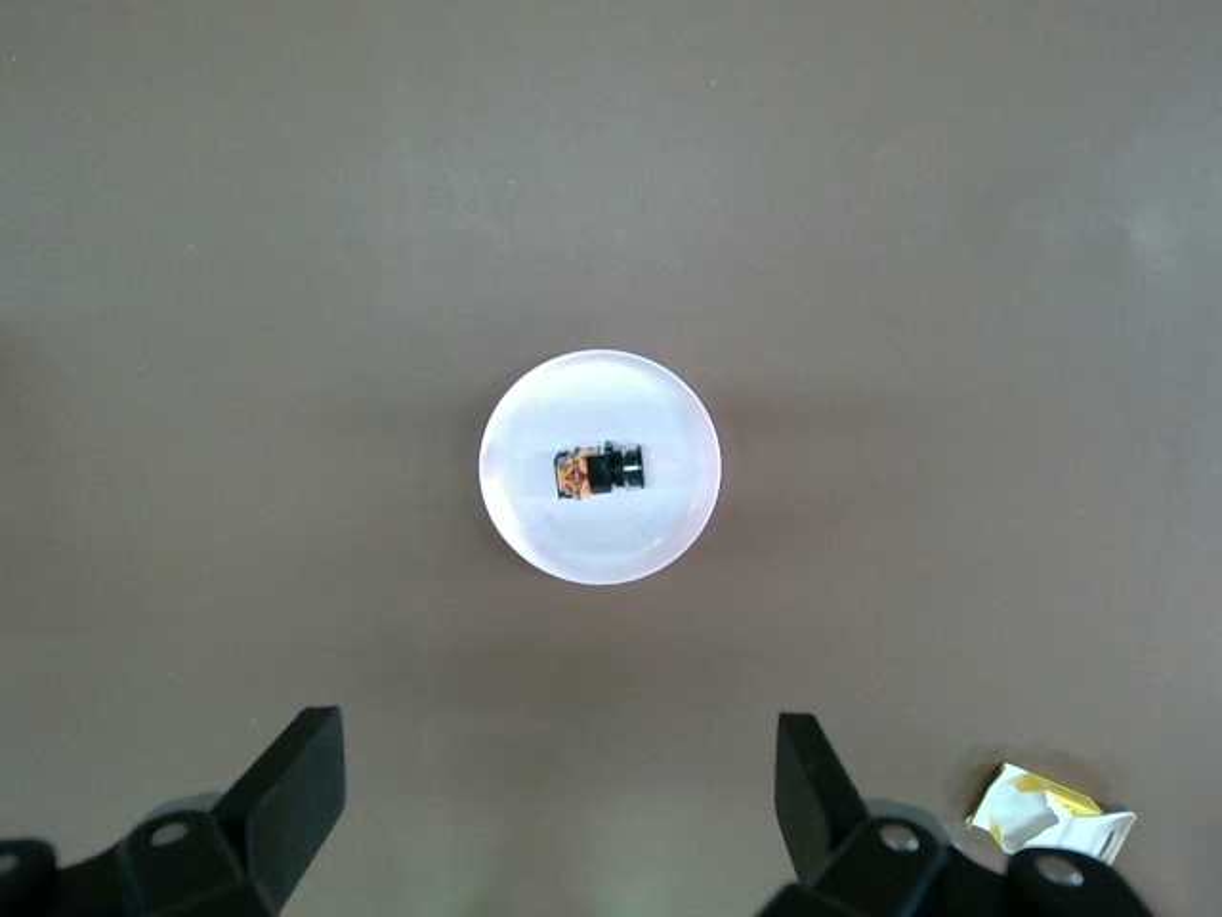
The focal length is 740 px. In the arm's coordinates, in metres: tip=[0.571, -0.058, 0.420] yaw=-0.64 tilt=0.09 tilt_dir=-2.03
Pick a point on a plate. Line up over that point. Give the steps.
Plate: pixel (587, 396)
Where the gripper would land: (587, 430)
Error right in the picture: about 0.001 m
Error up in the picture: about 0.027 m
Picture right, in the arm's axes = (cos(yaw), sin(yaw)) = (cos(-0.64), sin(-0.64)) = (0.802, -0.597)
Picture up, in the arm's axes = (-sin(yaw), cos(yaw)) = (0.597, 0.802)
Move = error right * picture right + error up * picture up = 0.001 * (0.802, -0.597) + 0.027 * (0.597, 0.802) = (0.017, 0.021) m
New position = tip + move = (0.571, -0.058) + (0.017, 0.021) = (0.588, -0.037) m
Distance to move = sqrt(0.017^2 + 0.021^2) = 0.027 m
Lined up to begin with (within 0.02 m)? 0.027 >= 0.02, so no
